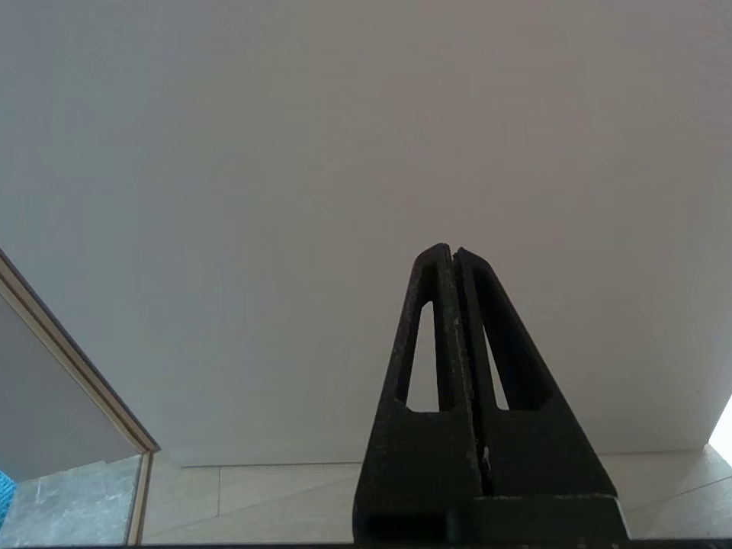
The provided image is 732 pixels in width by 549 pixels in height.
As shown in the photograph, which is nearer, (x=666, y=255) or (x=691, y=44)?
(x=691, y=44)

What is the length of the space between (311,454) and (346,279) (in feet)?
1.359

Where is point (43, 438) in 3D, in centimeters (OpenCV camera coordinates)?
(-55.3, 28.3, 89.7)

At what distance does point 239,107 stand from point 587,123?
0.333m

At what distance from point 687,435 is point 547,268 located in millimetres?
451

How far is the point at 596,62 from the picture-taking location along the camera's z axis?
425 millimetres

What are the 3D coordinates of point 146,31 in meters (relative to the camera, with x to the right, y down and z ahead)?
(-0.189, -0.211, 0.450)

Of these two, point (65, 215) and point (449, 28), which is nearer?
point (449, 28)

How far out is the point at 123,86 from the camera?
1.587 ft

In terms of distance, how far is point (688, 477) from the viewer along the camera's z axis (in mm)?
764

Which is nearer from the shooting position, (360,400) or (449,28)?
(449,28)

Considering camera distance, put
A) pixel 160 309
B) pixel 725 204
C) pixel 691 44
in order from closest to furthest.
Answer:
pixel 691 44 < pixel 725 204 < pixel 160 309

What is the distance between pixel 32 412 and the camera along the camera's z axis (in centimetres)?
84.8

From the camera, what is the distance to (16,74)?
1.594 feet

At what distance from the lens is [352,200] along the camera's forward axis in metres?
0.541

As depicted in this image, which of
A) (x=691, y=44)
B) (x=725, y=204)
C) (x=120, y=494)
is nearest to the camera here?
(x=691, y=44)

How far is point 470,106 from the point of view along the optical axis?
1.517 feet

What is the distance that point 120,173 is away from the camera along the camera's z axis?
0.545m

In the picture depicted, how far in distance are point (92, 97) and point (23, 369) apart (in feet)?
1.624

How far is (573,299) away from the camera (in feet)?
1.971

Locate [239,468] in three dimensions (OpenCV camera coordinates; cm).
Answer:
(-23.2, 35.8, 92.9)

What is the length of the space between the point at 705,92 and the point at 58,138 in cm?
62.5

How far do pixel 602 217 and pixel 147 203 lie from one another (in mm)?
498
